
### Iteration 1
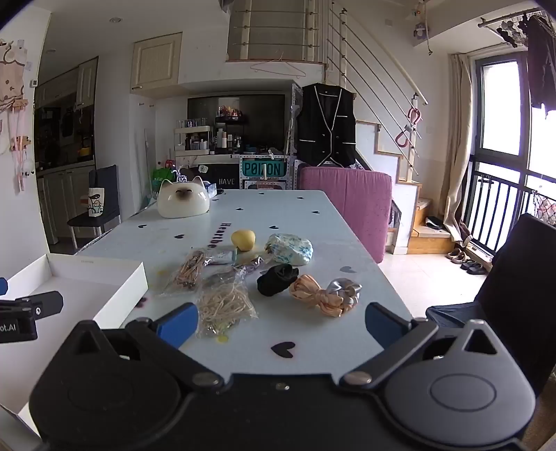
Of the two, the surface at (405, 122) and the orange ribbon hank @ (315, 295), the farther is the surface at (405, 122).

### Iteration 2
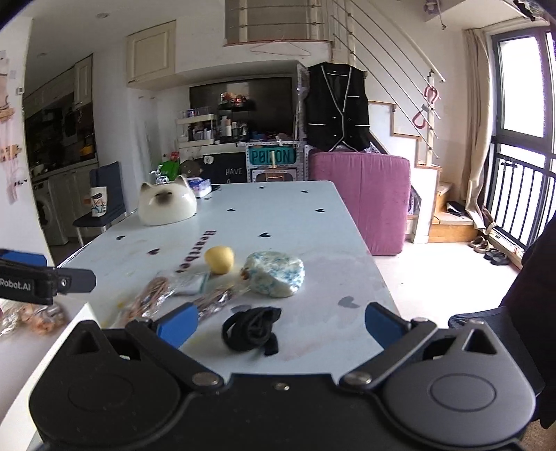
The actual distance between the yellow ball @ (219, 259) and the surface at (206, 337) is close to 0.5 ft.
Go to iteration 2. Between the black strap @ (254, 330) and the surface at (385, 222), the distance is 5.7 ft.
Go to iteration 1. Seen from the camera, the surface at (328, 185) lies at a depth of 6.1 ft.
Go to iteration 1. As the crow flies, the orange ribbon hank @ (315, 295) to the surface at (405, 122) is 6.9 ft.
